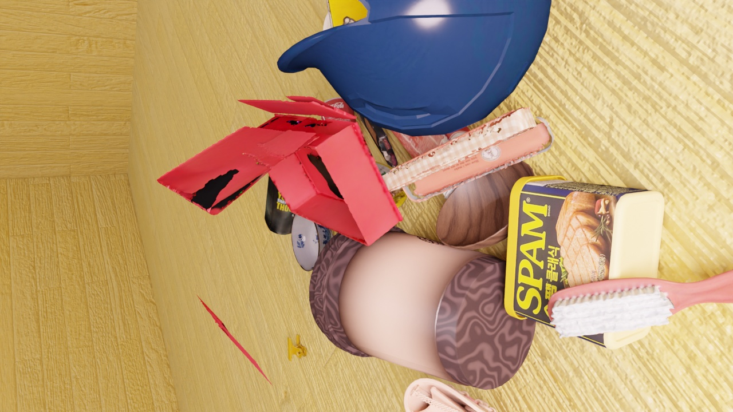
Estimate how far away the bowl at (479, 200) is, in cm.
55.5
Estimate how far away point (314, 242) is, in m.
0.930
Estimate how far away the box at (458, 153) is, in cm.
55.6
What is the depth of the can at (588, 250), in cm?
46.5
